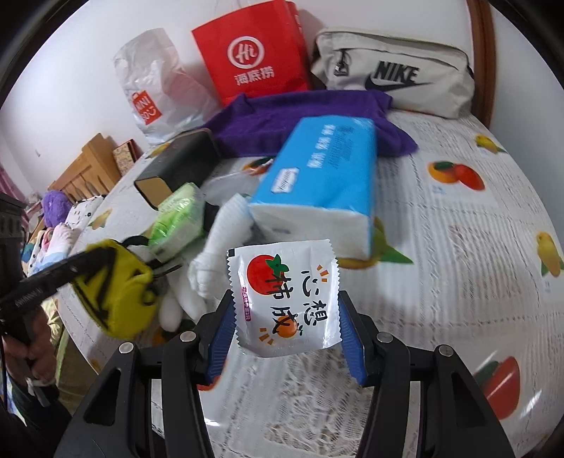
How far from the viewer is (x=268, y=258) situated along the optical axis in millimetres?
117

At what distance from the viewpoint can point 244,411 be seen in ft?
0.37

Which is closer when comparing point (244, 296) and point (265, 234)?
point (244, 296)

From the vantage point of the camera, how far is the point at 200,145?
0.27m

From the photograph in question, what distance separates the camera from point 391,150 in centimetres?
23.3

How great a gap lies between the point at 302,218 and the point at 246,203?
4.4cm

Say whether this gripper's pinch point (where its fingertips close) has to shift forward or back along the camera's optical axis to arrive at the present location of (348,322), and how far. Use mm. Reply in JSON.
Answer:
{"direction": "back", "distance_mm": 37}

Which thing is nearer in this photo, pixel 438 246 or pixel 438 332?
pixel 438 332

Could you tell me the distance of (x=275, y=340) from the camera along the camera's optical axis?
0.338 feet

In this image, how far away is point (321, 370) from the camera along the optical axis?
0.12 meters

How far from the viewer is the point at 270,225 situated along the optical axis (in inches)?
6.61

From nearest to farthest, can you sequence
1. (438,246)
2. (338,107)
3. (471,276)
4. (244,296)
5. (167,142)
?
(244,296), (471,276), (438,246), (338,107), (167,142)

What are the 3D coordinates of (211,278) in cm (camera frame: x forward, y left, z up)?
(13.7, 5.0, -2.6)

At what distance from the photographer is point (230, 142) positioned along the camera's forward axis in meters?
0.30

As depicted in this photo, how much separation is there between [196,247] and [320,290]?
12.0 centimetres

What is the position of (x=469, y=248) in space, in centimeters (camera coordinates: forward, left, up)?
(14.4, -16.5, -0.8)

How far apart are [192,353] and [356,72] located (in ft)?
1.56

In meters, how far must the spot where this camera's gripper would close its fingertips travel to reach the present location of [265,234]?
0.07

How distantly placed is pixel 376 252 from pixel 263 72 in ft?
1.51

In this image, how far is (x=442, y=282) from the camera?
0.14m

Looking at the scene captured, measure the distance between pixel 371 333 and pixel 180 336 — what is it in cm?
7.8

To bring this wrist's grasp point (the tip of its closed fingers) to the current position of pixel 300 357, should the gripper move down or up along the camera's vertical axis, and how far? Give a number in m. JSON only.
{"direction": "down", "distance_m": 0.044}

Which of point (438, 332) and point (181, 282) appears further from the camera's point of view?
point (181, 282)

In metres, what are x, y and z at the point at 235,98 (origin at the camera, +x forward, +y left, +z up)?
(0.434, 0.124, 0.341)

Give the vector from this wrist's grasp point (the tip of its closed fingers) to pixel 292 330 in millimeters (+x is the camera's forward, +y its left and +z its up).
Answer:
(-24, -2, -11)

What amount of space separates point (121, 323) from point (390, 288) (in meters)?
0.21

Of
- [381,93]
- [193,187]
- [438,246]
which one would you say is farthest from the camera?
[381,93]
